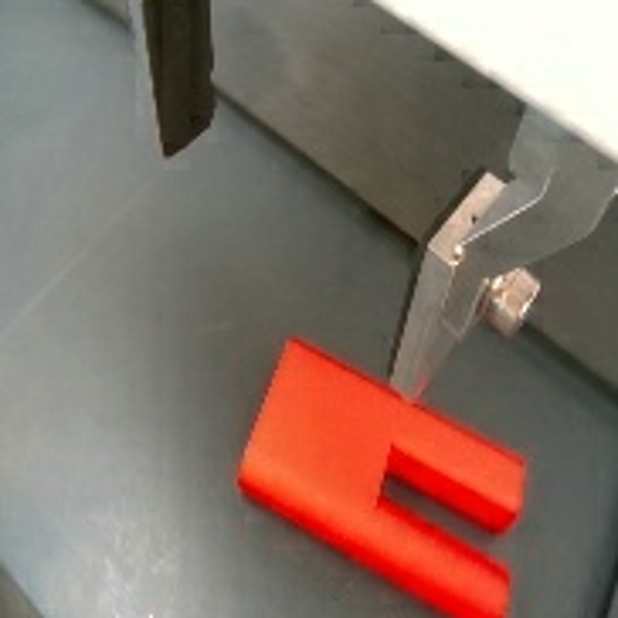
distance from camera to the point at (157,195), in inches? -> 10.9 inches.
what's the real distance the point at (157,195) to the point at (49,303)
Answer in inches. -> 2.8 inches.
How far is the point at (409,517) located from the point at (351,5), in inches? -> 7.6 inches.
